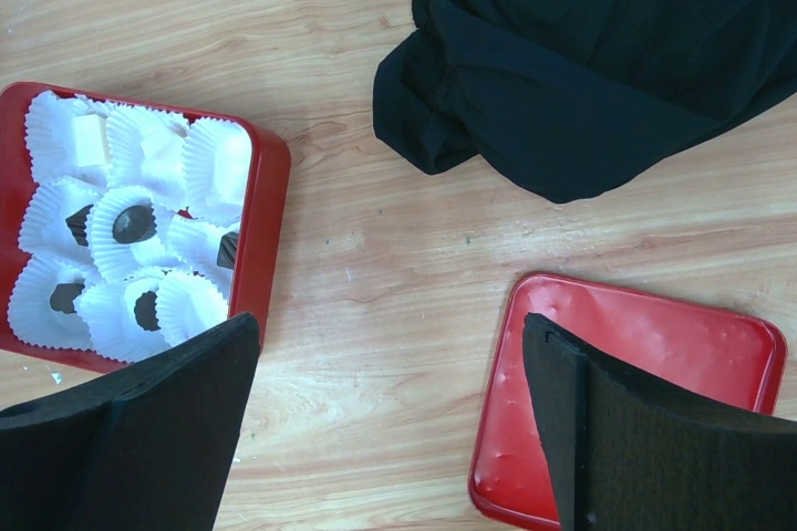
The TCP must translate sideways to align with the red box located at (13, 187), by 10.8 inches to the left.
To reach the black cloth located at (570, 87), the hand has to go right.
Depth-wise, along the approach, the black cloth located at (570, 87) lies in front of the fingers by 6.0 inches.
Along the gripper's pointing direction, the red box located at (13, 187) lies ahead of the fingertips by 6.8 inches.
